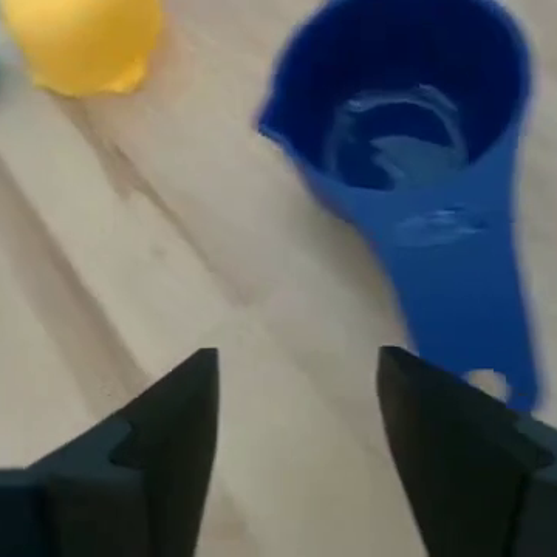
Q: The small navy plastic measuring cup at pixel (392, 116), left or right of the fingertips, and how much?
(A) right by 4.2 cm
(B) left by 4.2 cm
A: (A) right by 4.2 cm
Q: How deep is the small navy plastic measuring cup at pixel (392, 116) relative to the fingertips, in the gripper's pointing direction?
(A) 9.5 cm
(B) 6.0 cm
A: (A) 9.5 cm
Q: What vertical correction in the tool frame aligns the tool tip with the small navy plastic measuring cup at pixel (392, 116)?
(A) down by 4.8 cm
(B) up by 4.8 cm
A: (B) up by 4.8 cm
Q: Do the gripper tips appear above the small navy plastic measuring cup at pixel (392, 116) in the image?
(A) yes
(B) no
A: (B) no
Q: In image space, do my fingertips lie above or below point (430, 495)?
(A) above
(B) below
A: (A) above
